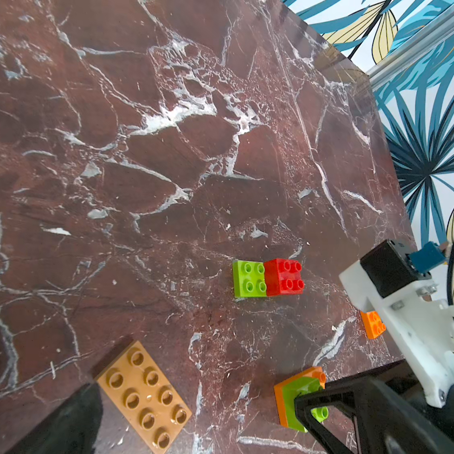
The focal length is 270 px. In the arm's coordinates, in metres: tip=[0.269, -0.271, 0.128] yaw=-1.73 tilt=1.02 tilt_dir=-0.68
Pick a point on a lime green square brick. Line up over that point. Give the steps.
Lime green square brick: pixel (246, 270)
Going straight down, the gripper lands at: (126, 374)
Gap right in the picture ≈ 0.097 m
Gap up in the picture ≈ 0.076 m
Picture right, in the arm's axes = (cos(yaw), sin(yaw)) = (cos(-1.73), sin(-1.73)) = (-0.159, -0.987)
Picture up, in the arm's axes = (-sin(yaw), cos(yaw)) = (0.987, -0.159)
Move = gap right × picture right + gap up × picture up = 0.097 × (-0.159, -0.987) + 0.076 × (0.987, -0.159) = (0.060, -0.108) m
Goal = tip + move = (0.269, -0.271) + (0.060, -0.108) = (0.329, -0.379) m
Distance to move = √(0.060² + (-0.108)²) = 0.124 m
Lined up to begin with (within 0.02 m)? 0.124 ≥ 0.02, so no
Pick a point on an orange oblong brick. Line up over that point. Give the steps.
Orange oblong brick: pixel (375, 329)
Going straight down, the gripper lands at: (126, 374)
Gap right in the picture ≈ 0.329 m
Gap up in the picture ≈ 0.036 m
Picture right, in the arm's axes = (cos(yaw), sin(yaw)) = (cos(-1.73), sin(-1.73)) = (-0.159, -0.987)
Picture up, in the arm's axes = (-sin(yaw), cos(yaw)) = (0.987, -0.159)
Move = gap right × picture right + gap up × picture up = 0.329 × (-0.159, -0.987) + 0.036 × (0.987, -0.159) = (-0.017, -0.330) m
Goal = tip + move = (0.269, -0.271) + (-0.017, -0.330) = (0.252, -0.601) m
Distance to move = √((-0.017)² + (-0.330)²) = 0.330 m
Lined up to begin with (within 0.02 m)? 0.330 ≥ 0.02, so no
